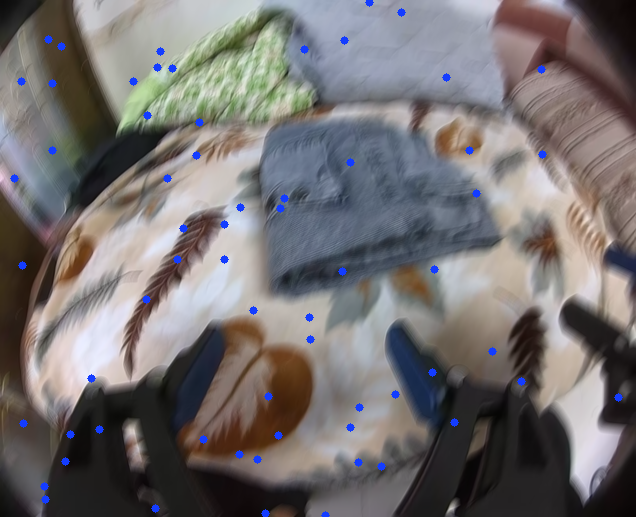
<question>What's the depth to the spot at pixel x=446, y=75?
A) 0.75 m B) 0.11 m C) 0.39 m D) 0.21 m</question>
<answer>C</answer>
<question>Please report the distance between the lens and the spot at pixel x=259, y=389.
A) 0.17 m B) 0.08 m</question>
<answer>A</answer>
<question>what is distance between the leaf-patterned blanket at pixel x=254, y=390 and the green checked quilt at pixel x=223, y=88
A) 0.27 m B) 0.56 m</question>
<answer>B</answer>
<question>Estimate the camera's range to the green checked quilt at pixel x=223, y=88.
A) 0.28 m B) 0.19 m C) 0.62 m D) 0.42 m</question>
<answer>D</answer>
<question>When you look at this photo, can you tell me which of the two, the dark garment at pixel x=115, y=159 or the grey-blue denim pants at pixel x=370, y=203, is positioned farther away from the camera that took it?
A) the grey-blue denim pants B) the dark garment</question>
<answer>B</answer>
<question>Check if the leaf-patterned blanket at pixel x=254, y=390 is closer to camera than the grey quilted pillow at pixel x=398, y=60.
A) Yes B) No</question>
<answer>A</answer>
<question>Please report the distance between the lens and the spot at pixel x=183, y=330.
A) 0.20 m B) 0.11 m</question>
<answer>A</answer>
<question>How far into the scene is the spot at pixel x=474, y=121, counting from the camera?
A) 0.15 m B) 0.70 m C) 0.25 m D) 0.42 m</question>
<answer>D</answer>
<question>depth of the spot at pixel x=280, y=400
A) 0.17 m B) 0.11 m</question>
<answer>A</answer>
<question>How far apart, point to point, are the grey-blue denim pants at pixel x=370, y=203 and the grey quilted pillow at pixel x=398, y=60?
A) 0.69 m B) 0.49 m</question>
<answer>B</answer>
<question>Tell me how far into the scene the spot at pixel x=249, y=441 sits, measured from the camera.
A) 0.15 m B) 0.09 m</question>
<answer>A</answer>
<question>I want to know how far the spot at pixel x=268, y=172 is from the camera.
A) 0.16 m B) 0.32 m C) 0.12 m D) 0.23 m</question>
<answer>D</answer>
